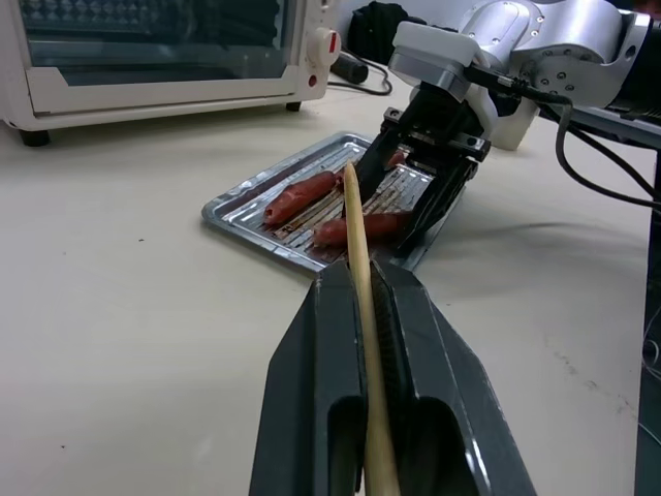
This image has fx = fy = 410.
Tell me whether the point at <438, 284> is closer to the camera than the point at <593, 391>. No.
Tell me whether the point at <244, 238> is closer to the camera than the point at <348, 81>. Yes.
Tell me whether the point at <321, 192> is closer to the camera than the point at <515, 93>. No.
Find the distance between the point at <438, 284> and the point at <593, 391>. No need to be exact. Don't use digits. Ten centimetres.
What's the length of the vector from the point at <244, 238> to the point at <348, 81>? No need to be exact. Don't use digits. Fifty-one centimetres.
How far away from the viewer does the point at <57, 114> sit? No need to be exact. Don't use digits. Twenty-eight centimetres.
